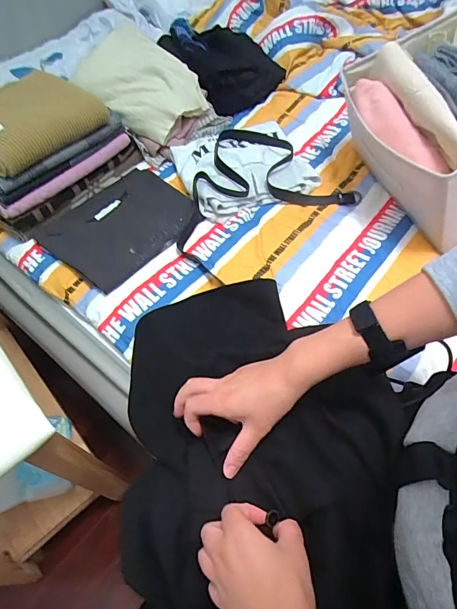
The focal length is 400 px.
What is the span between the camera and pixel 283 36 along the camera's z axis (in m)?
1.04

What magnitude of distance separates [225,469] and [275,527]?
7.8cm

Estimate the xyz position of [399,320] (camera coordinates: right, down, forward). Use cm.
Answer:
(16.0, 1.5, 37.1)

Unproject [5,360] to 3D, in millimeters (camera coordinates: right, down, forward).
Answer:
(-326, 81, 579)

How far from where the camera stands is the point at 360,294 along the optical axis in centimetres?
68.6

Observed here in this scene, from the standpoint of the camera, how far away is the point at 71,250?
2.483 feet

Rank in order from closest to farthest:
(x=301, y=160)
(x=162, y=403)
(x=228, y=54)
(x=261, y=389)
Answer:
(x=261, y=389), (x=162, y=403), (x=301, y=160), (x=228, y=54)

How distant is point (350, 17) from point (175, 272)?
94.5 centimetres

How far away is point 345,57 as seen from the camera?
1006mm

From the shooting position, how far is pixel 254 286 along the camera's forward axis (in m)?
0.68

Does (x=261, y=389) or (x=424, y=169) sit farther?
(x=424, y=169)

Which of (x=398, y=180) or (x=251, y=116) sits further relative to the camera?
(x=251, y=116)

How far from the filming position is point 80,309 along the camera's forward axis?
2.381ft

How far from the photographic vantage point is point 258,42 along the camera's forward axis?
1.07 meters

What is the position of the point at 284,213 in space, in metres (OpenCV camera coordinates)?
(0.116, -0.187, 0.813)

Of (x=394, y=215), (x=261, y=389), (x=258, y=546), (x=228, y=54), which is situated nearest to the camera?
(x=258, y=546)

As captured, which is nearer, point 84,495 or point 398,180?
point 398,180

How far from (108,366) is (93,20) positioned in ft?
3.67

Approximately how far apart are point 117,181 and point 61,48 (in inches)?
22.27

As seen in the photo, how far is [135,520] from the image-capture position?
0.43m

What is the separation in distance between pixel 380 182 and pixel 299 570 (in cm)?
73.1

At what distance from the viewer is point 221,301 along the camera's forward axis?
0.67 meters

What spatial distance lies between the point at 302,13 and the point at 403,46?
0.48 metres
